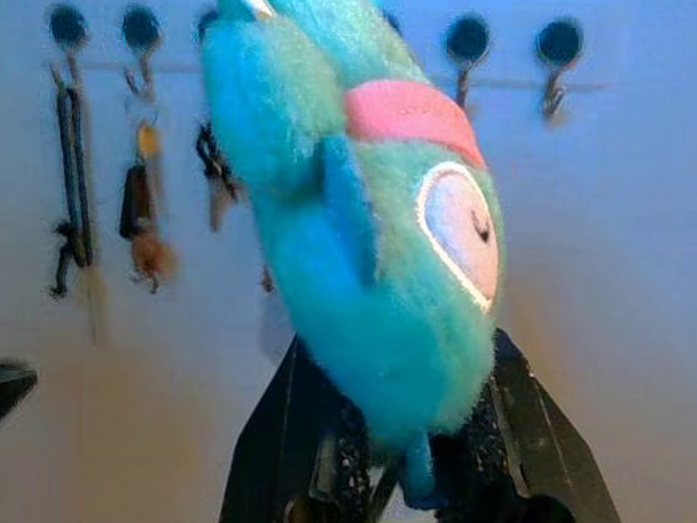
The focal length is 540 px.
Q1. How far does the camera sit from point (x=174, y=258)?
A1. approximately 0.32 meters

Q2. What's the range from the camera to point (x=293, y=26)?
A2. approximately 0.07 meters

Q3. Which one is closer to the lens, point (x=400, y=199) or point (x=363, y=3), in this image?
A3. point (x=400, y=199)

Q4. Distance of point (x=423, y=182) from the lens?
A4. approximately 0.07 meters

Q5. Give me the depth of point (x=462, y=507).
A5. approximately 0.07 meters

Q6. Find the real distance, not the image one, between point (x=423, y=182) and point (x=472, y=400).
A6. approximately 0.03 meters

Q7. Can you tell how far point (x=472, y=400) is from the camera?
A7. approximately 0.07 meters

